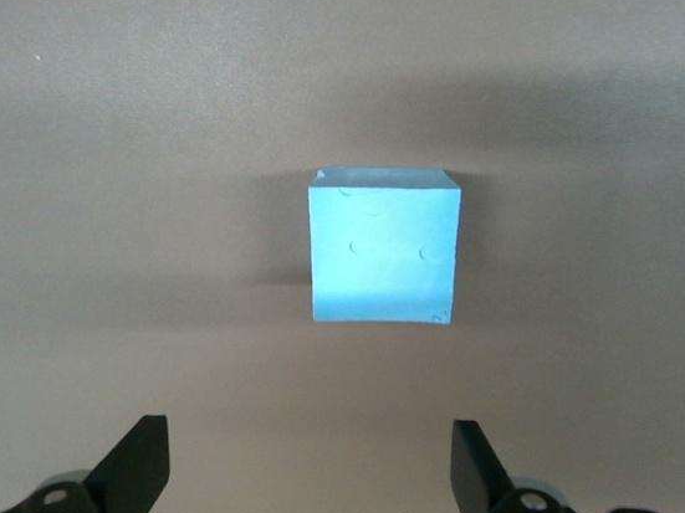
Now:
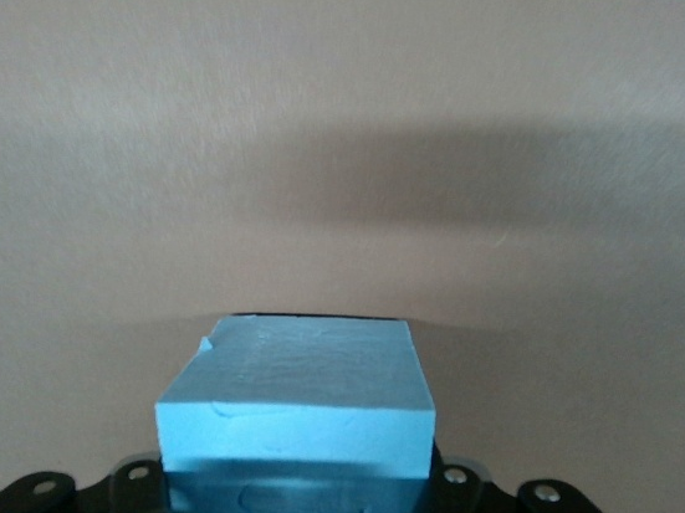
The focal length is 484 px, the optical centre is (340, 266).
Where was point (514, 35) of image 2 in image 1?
out of view
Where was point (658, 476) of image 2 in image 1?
[589, 261]
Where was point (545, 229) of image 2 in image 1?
[513, 88]
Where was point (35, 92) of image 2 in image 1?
[176, 4]
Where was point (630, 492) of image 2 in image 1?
[571, 273]
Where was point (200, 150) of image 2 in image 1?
[285, 41]
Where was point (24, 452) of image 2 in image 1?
[168, 257]
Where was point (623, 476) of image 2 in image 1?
[566, 262]
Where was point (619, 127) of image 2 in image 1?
[563, 15]
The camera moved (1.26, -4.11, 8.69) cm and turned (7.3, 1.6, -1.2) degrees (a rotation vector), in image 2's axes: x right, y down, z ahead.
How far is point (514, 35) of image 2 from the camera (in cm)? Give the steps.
Match in image 1: out of view, so can't triangulate
Estimated depth: about 13.8 cm
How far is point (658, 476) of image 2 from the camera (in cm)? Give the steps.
Match in image 1: (589, 261)
Lens distortion: small
With the camera's turn undone = (589, 261) rotated by (-7.3, -1.6, 1.2) degrees = (573, 328)
Shift in y = 328 - 476 = -148 px
Pixels from centre = 328 - 266 = 62 px
Depth = (focal length * move down - pixels from centre * move ahead) / shift = (484 * (-4.11) - 62 * 8.69) / (-148) = (-1989.24 - 538.78) / (-148) = -2528.02 / (-148) = 17.1 cm
